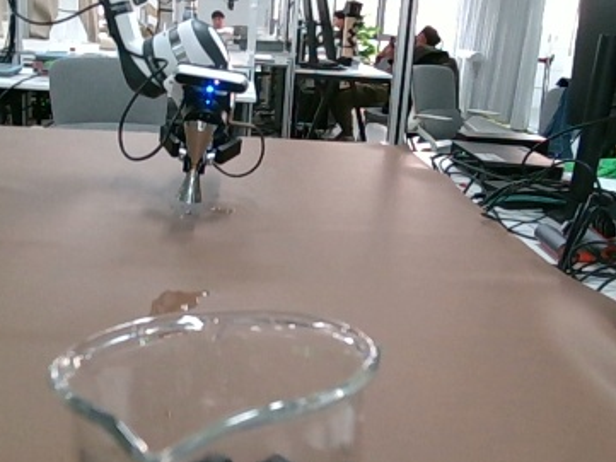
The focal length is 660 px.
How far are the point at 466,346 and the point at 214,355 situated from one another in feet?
1.879

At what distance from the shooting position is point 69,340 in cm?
62.7

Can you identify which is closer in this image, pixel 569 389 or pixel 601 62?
pixel 569 389

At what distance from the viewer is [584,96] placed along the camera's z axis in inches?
51.38

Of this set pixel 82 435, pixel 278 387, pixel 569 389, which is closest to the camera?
pixel 82 435

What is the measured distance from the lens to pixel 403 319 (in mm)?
734

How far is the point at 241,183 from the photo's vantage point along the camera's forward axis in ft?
4.129

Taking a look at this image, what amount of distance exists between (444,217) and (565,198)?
0.917ft

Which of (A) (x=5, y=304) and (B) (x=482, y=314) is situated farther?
(B) (x=482, y=314)

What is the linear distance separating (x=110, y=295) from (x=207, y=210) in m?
0.358

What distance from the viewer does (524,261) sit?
94.9cm

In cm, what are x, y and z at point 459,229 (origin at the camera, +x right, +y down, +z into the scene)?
(24.5, -0.3, 107.3)

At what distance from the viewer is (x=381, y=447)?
0.512 m

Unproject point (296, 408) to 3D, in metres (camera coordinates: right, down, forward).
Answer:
(-0.002, 0.031, 0.118)

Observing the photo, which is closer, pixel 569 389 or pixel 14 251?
pixel 569 389

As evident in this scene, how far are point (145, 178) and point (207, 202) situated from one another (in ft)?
0.612

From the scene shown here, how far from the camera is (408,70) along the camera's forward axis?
1.688 metres

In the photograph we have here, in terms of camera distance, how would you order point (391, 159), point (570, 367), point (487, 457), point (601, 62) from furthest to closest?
point (391, 159) > point (601, 62) > point (570, 367) > point (487, 457)

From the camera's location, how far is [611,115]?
1189mm

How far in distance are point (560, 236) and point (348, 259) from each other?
35.3 centimetres

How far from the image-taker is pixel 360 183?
1333 mm

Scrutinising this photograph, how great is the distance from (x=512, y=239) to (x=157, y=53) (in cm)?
62.5

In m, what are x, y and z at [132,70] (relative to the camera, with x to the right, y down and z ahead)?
(-0.279, -0.255, 1.035)
